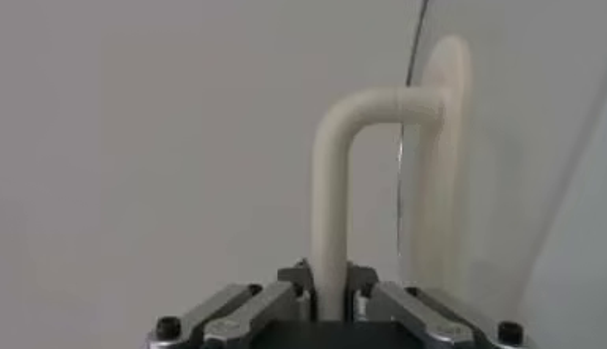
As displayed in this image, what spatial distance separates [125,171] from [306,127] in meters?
0.199

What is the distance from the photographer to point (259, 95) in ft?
1.719

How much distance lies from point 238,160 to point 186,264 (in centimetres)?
14.6

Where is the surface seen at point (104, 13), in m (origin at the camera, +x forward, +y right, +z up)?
(0.482, -0.188, 0.152)

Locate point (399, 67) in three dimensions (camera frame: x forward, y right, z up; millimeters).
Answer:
(508, 95, 106)

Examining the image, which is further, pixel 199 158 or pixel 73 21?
pixel 199 158

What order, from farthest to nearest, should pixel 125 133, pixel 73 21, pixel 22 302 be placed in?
1. pixel 22 302
2. pixel 125 133
3. pixel 73 21

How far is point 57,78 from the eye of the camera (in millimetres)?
509

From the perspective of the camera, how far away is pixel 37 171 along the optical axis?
0.544 meters

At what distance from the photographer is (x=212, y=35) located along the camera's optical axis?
1.617 ft

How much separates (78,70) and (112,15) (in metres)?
0.068

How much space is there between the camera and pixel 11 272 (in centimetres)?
58.9

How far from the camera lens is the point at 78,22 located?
19.10 inches

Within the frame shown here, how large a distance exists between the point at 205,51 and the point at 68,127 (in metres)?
0.164

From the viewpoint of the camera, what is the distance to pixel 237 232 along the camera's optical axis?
604 mm

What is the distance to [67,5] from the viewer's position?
18.78 inches

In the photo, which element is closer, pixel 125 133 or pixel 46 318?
pixel 125 133
